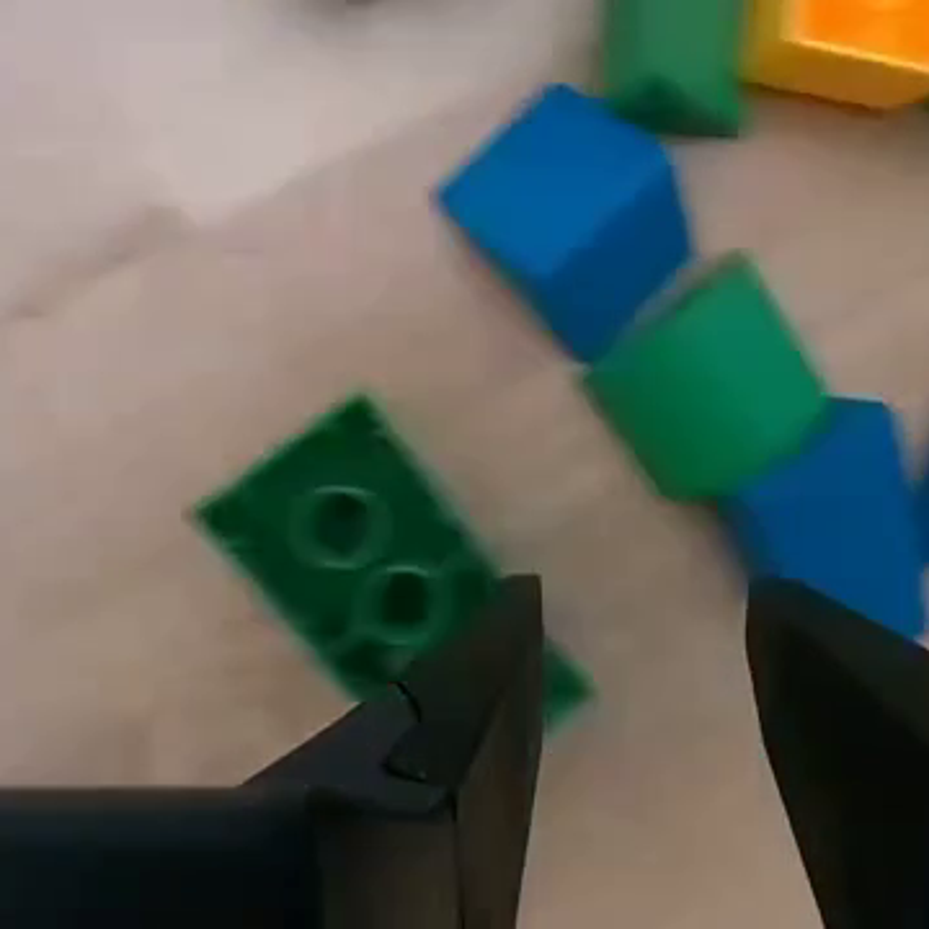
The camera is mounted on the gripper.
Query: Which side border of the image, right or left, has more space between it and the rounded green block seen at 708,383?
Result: left
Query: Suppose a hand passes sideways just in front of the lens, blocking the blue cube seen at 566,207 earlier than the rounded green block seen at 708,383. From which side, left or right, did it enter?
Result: left
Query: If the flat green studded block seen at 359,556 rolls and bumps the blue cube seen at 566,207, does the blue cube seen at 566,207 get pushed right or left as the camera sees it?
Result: right
